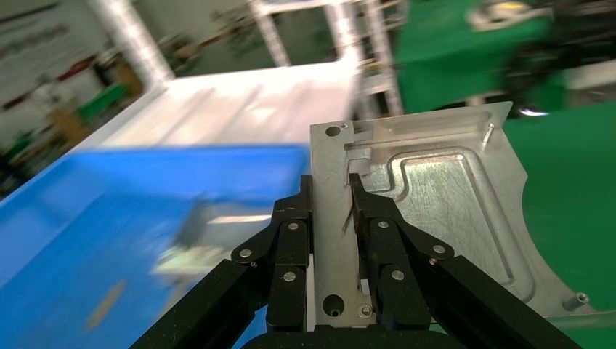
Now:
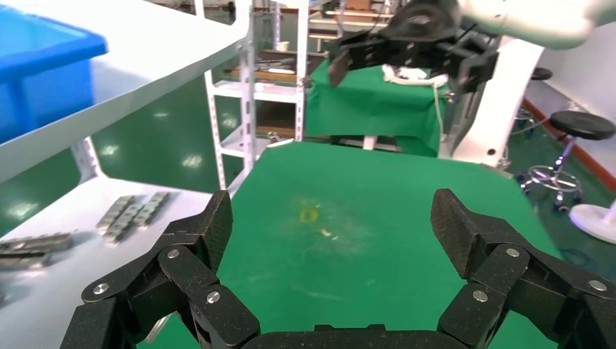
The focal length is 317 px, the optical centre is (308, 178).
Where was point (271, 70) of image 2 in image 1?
hidden
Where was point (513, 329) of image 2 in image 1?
out of view
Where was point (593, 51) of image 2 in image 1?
out of view
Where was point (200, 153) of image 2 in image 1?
hidden
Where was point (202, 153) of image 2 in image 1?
hidden
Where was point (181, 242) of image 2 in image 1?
on the gripper
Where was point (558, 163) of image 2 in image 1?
out of view
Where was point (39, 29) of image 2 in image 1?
[254, 156]
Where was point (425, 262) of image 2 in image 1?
out of view
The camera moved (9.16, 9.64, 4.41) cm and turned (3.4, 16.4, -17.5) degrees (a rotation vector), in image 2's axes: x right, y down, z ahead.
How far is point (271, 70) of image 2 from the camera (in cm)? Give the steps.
Match in image 1: hidden, so can't triangulate
Depth by eye ≈ 162.0 cm
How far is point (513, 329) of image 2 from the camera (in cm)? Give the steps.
Match in image 1: out of view, so can't triangulate
Depth by eye ≈ 41.9 cm
